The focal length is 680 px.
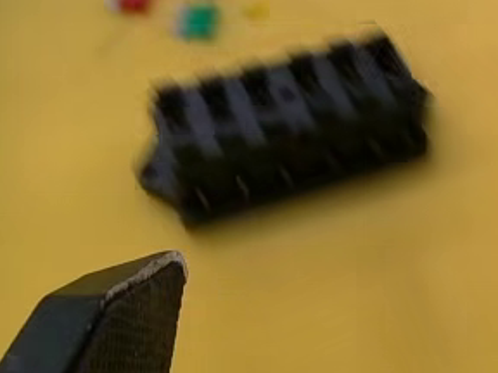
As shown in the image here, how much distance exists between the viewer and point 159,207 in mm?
238

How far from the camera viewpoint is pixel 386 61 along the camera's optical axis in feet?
0.769

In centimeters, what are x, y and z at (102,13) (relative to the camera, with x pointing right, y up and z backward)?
(-6.1, 7.4, -30.4)

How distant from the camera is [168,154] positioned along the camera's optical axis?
0.218m

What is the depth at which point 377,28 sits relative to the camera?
0.287 m

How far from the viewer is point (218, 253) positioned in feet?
0.738

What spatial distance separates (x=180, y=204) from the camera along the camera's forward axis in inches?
8.75

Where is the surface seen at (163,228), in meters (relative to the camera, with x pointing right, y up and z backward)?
(-0.028, -0.014, -0.232)

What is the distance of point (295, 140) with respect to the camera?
0.715 ft

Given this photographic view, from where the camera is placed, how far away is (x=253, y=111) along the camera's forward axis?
0.731 ft

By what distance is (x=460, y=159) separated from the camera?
0.240 m
